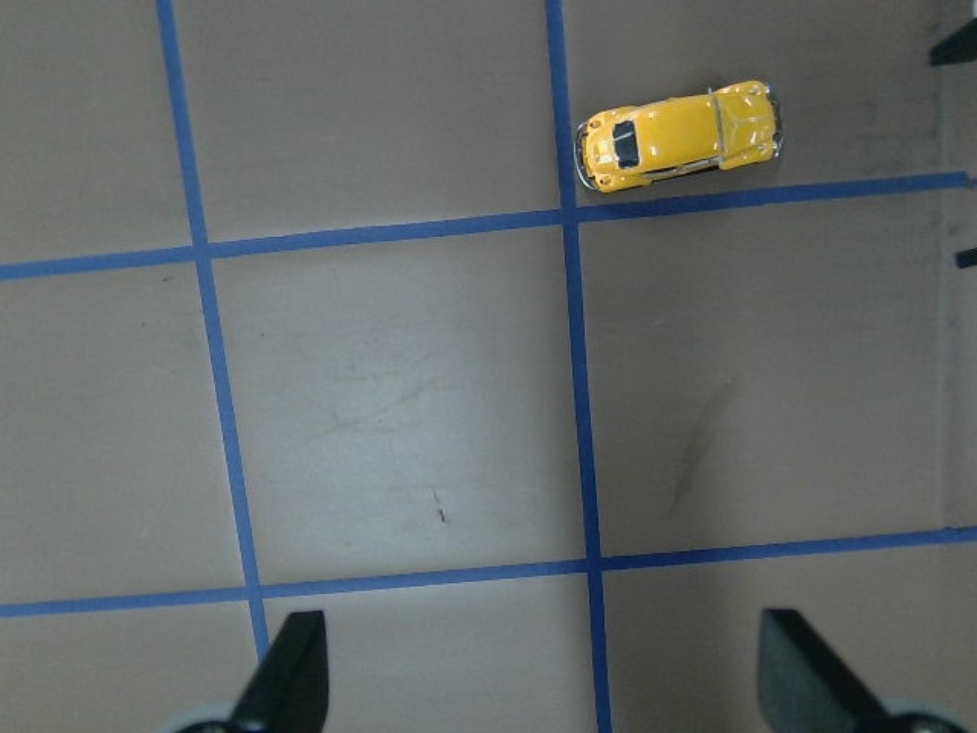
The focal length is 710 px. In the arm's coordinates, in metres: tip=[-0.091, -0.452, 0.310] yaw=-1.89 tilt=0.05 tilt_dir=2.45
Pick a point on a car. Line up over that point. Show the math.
Car: pixel (724, 129)
Where the gripper would land: (520, 380)
Gap right in the picture ≈ 0.119 m
Gap up in the picture ≈ 0.155 m
Picture right, in the arm's axes = (cos(yaw), sin(yaw)) = (cos(-1.89), sin(-1.89)) = (-0.314, -0.949)
Picture up, in the arm's axes = (-sin(yaw), cos(yaw)) = (0.949, -0.314)
Move = gap right × picture right + gap up × picture up = 0.119 × (-0.314, -0.949) + 0.155 × (0.949, -0.314) = (0.110, -0.162) m
Target = tip + move = (-0.091, -0.452) + (0.110, -0.162) = (0.019, -0.614) m
Distance to move = √(0.110² + (-0.162)²) = 0.196 m
Lined up to begin with (within 0.02 m)? 0.196 ≥ 0.02, so no
